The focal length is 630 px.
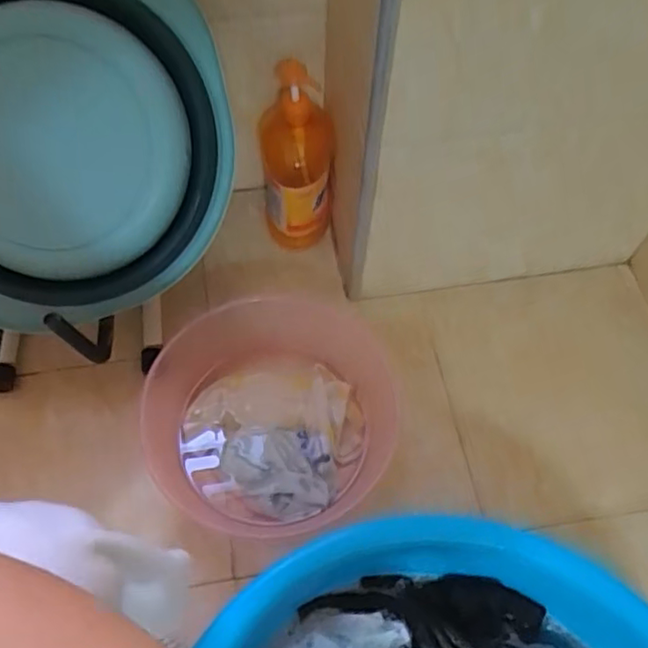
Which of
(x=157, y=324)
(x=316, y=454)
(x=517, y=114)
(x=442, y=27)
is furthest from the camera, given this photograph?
(x=157, y=324)

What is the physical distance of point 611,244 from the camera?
0.89 metres

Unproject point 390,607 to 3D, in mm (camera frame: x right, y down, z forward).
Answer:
(64, 277, 612)

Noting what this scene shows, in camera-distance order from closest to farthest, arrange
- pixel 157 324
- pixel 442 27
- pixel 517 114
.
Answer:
pixel 442 27 < pixel 517 114 < pixel 157 324

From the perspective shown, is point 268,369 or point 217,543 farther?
point 268,369

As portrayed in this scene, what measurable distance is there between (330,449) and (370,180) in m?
0.32

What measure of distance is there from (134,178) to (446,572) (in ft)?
1.69

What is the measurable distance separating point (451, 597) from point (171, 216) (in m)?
0.48

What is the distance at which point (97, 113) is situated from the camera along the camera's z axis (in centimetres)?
64.9

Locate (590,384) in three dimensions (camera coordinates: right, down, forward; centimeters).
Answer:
(35.5, 8.2, 85.3)

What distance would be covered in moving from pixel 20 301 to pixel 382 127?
435 mm

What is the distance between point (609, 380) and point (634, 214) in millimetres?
222

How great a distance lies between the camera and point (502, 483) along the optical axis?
0.77 metres

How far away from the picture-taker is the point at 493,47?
0.58 m

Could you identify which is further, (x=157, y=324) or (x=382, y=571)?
(x=157, y=324)

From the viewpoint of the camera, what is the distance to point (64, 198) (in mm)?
670

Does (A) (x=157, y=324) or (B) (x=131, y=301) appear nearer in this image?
(B) (x=131, y=301)

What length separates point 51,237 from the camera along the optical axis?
664mm

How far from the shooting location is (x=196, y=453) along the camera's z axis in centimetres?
74.4

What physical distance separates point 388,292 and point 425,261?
72 millimetres

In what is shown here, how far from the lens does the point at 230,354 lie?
2.541 feet

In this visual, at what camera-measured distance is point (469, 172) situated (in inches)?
28.13

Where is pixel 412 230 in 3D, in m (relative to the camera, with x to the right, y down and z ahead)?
(0.110, -0.116, 0.790)
